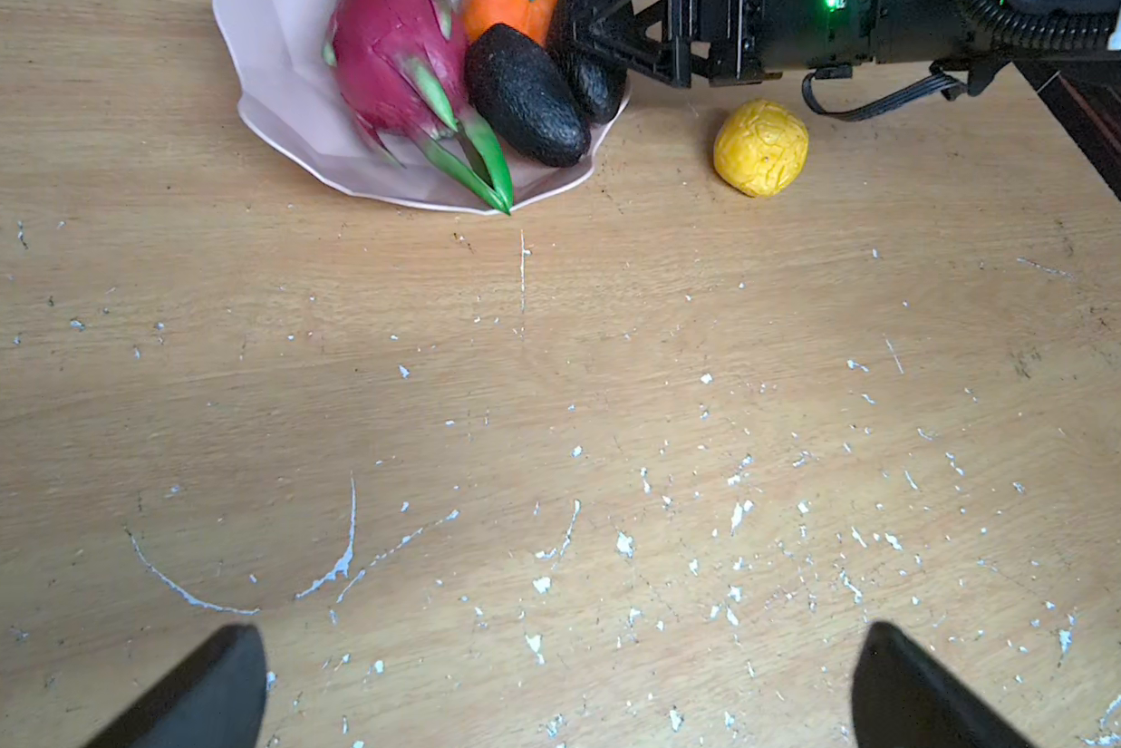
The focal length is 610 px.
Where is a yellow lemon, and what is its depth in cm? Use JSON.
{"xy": [763, 139], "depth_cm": 43.8}
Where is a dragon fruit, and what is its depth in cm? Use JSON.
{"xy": [394, 34], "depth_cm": 33.4}
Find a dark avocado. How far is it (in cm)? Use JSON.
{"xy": [516, 86], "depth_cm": 33.8}
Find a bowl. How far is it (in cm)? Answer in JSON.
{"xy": [274, 14], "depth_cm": 36.8}
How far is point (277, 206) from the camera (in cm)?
37.0
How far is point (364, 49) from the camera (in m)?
0.34
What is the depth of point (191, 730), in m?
0.08
